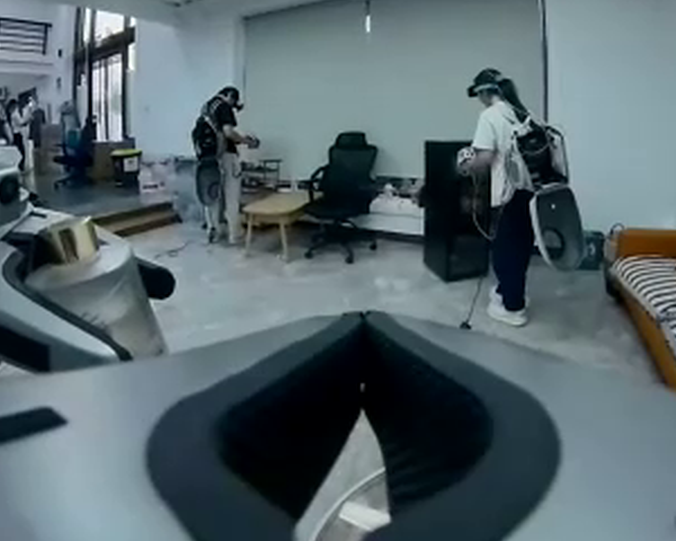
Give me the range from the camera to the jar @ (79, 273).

0.5 feet

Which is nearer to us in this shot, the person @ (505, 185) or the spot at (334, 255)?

The person @ (505, 185)

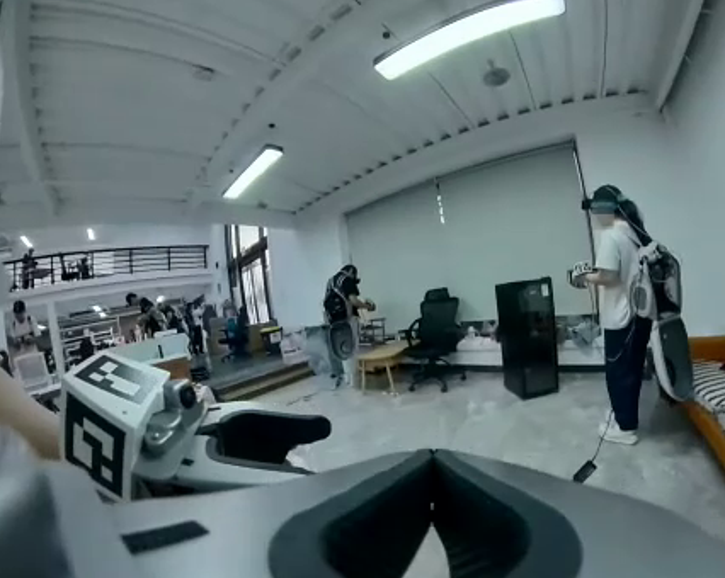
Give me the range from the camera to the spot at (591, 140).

6.3 feet

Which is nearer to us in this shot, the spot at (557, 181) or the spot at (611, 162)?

The spot at (611, 162)

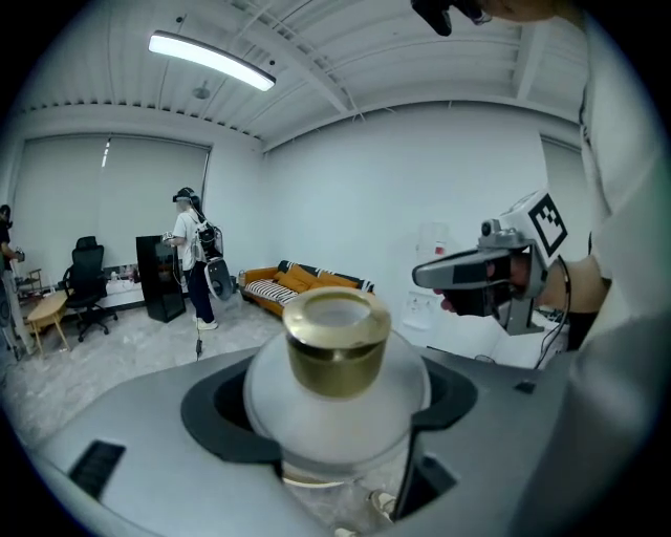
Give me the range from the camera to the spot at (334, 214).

6.8 feet

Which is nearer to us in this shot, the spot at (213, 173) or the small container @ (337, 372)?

The small container @ (337, 372)

